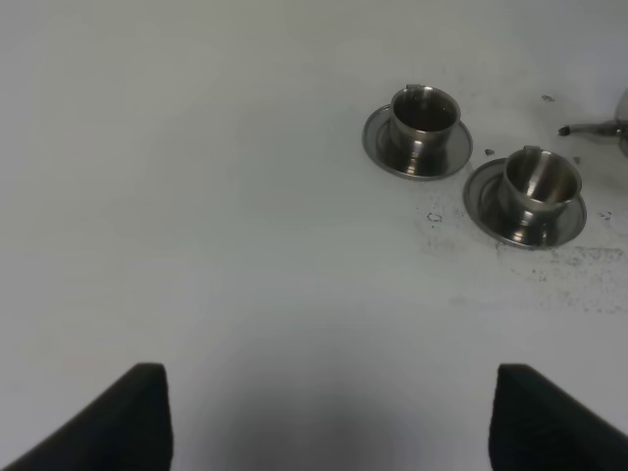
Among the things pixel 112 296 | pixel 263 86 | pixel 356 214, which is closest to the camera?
pixel 112 296

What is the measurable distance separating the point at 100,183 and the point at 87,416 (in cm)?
40.3

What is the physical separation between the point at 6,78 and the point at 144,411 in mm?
532

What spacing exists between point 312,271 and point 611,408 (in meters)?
0.213

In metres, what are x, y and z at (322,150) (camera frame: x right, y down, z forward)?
(0.003, -0.076, 0.510)

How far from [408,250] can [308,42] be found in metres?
0.272

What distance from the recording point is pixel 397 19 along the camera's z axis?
64.4cm

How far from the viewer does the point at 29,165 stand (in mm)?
476

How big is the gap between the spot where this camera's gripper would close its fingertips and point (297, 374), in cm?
26.2

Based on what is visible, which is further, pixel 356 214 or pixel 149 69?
pixel 149 69

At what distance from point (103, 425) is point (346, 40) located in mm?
574

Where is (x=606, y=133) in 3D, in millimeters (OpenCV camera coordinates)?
(262, -96, 548)

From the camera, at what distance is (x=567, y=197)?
0.442 meters

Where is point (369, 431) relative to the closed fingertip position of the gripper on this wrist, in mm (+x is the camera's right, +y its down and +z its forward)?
(27, 85, 236)

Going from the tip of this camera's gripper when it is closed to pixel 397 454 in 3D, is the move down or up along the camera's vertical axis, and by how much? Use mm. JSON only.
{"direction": "down", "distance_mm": 97}

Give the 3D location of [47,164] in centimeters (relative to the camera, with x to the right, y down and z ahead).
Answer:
(-21.6, -6.0, 47.7)

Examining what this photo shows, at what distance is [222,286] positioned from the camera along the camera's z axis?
417mm

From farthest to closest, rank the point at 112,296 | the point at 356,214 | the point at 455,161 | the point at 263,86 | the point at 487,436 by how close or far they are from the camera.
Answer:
the point at 263,86, the point at 455,161, the point at 356,214, the point at 112,296, the point at 487,436

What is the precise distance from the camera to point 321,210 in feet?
1.533

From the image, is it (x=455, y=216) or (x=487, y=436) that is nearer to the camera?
(x=487, y=436)

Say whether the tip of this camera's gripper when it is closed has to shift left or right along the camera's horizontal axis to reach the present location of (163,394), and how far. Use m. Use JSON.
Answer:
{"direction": "left", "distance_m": 0.034}

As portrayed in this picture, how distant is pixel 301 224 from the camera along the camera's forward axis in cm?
45.7

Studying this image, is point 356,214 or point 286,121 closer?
point 356,214

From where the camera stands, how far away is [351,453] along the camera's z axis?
351mm

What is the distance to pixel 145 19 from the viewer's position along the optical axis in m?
0.611

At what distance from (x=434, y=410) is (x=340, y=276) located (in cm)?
11.3

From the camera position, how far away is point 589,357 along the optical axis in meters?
0.401
